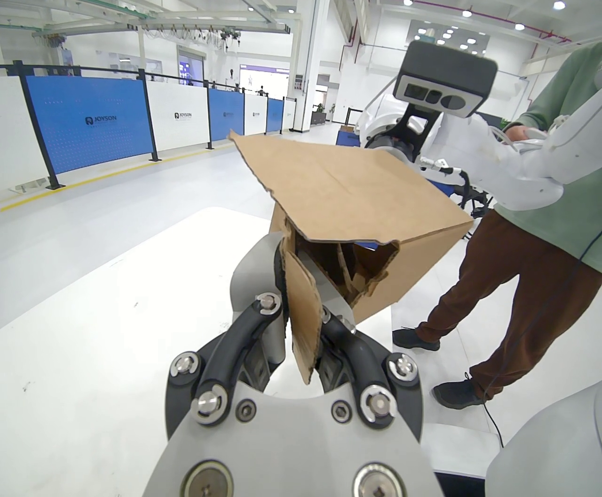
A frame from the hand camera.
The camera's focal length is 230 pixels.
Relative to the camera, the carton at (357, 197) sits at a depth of 101 mm.
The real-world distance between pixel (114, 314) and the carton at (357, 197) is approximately 444 mm.
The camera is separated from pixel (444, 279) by 1750 mm.
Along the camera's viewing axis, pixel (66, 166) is 2155 mm out.
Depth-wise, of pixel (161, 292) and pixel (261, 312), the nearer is pixel (261, 312).
